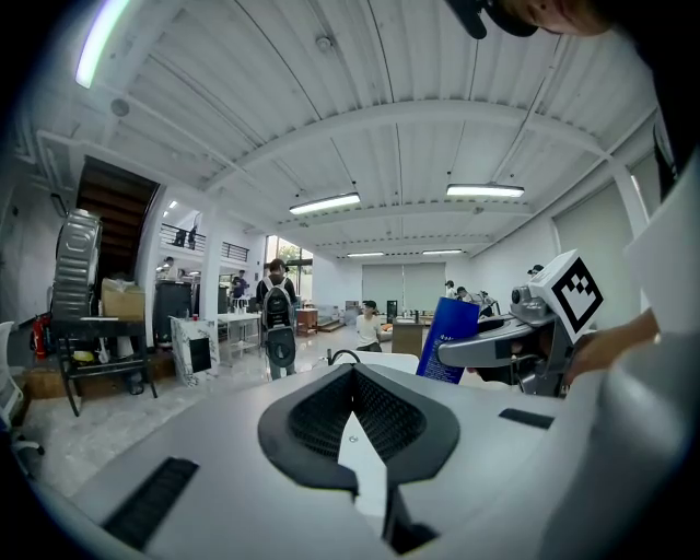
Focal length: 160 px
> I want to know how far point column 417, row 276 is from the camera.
4.62m
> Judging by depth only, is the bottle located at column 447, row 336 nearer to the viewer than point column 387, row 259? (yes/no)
yes
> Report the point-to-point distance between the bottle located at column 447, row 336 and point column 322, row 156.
2.39m
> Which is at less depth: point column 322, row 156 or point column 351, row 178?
point column 322, row 156
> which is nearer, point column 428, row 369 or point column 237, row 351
point column 428, row 369
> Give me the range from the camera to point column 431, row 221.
3.44m
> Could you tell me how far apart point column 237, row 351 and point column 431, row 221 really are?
4.95m
